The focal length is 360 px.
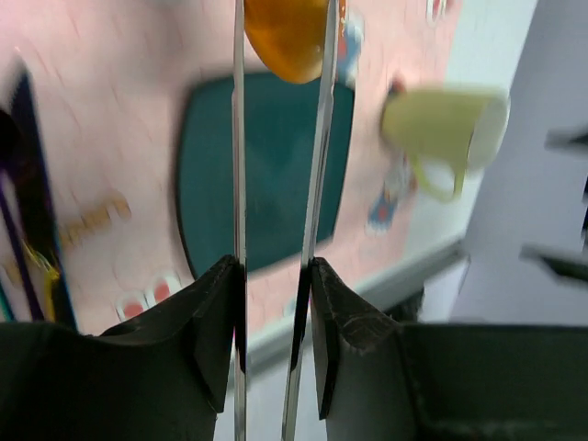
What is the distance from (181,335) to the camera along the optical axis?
0.073 metres

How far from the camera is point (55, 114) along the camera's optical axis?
0.209 meters

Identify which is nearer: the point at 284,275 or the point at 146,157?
the point at 146,157

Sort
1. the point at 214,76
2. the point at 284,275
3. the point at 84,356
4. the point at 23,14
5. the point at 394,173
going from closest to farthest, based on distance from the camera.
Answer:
1. the point at 84,356
2. the point at 23,14
3. the point at 214,76
4. the point at 284,275
5. the point at 394,173

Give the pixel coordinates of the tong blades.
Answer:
(237, 138)

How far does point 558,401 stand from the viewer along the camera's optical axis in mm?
30

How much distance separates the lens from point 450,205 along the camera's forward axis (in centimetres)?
64.6

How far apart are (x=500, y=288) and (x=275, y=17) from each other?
80.4 centimetres

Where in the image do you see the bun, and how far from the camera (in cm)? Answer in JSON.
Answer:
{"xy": [289, 35], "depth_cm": 16.0}

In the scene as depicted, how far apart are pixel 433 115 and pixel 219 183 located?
0.231 m

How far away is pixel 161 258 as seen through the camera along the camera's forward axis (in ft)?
0.958

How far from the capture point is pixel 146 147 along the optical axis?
251mm

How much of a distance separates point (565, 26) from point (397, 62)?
1.368 feet

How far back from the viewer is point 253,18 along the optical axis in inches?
6.29

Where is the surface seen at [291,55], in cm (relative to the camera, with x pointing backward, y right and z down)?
(-16.6, 0.2, -7.8)

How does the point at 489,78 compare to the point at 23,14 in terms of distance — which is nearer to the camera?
the point at 23,14

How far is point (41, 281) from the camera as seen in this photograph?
24.0 centimetres

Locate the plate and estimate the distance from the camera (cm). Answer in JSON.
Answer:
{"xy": [266, 175], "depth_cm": 31.6}

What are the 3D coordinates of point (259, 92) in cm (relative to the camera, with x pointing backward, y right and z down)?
(-27.4, -2.1, -10.0)

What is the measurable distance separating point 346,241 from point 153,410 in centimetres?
41.5
